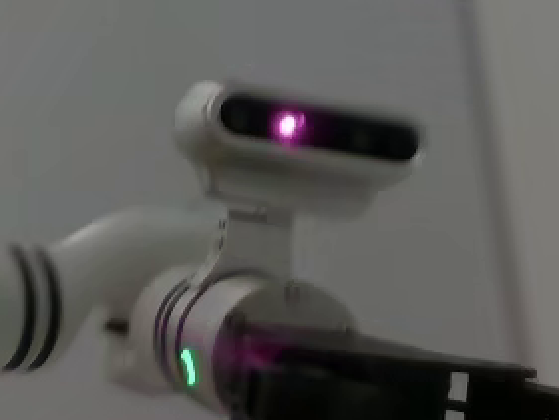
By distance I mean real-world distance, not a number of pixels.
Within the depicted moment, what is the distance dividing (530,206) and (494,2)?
241mm

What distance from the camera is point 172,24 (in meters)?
1.504

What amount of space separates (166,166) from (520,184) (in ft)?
1.407

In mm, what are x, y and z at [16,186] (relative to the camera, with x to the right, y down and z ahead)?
(-328, -30, 1494)

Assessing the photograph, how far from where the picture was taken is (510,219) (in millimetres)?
1461

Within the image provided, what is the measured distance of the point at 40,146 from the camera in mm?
1498

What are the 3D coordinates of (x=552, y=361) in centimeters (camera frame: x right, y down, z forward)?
(31.3, 17.4, 140.0)

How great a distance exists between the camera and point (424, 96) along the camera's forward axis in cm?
148.9

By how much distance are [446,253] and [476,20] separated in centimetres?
28.6

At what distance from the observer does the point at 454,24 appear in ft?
4.904

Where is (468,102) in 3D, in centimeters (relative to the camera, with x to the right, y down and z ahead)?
(23.2, -13.2, 149.5)

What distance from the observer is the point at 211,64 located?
150.0 cm

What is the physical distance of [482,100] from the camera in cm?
148.4

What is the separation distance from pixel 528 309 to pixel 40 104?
0.647 metres

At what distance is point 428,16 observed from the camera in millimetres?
1493

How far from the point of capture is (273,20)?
1500mm

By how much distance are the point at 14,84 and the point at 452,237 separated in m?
0.576
